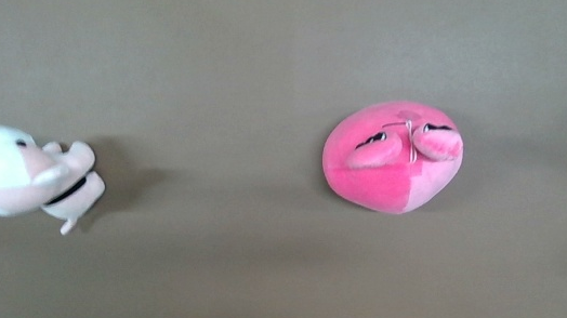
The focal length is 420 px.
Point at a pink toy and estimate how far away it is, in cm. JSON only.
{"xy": [393, 155], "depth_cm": 46.3}
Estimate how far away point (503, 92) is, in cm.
61.6
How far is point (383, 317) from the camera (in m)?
0.71
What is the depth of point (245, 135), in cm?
65.2
